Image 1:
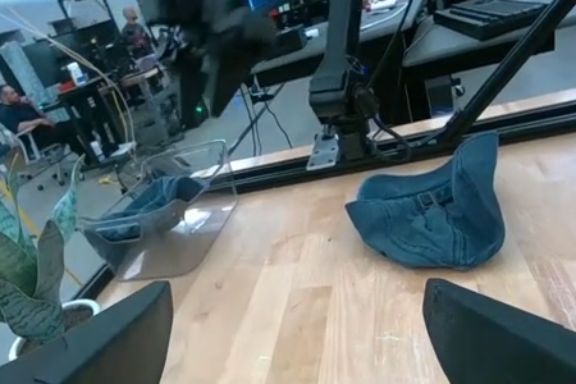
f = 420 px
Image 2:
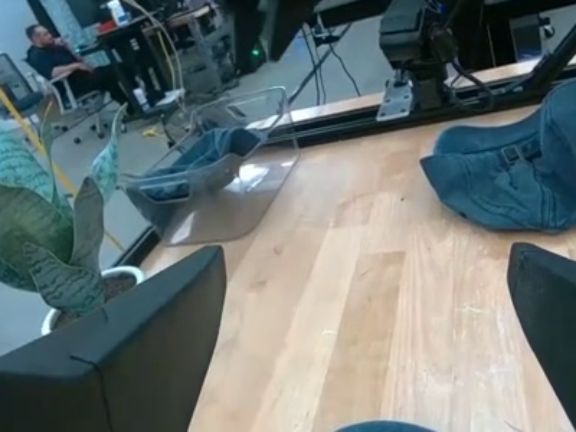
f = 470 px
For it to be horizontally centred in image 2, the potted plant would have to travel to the right.
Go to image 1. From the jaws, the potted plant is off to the left as seen in the photo.
